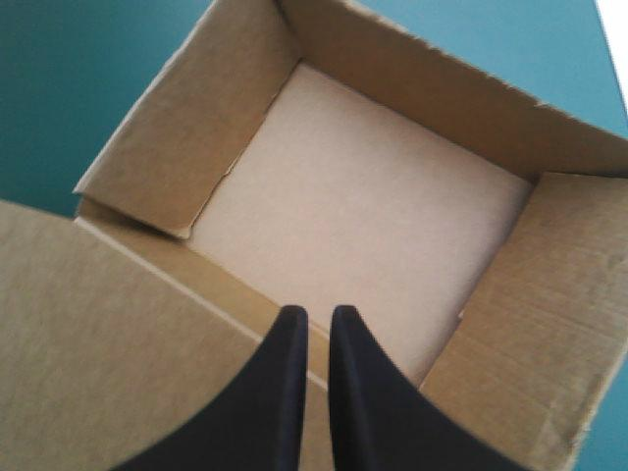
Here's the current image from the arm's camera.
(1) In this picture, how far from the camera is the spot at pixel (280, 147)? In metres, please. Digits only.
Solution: 0.381
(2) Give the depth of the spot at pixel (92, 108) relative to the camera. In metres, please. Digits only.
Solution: 0.398
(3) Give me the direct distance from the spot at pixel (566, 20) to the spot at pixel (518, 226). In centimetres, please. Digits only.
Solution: 17.2
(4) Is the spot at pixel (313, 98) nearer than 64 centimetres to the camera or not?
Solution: yes
